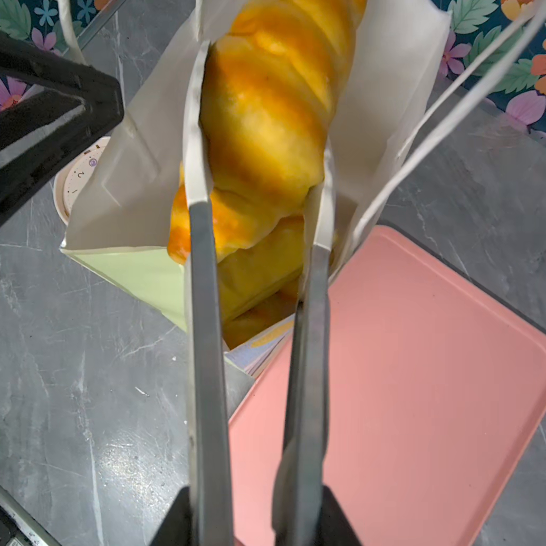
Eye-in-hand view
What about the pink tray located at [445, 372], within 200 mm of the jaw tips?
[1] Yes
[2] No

[2]

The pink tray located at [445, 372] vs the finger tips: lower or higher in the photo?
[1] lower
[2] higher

[2]

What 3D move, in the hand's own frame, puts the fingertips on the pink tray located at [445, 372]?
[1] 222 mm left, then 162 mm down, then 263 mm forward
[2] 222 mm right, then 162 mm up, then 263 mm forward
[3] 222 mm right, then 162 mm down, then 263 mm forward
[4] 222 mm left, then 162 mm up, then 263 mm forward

[3]

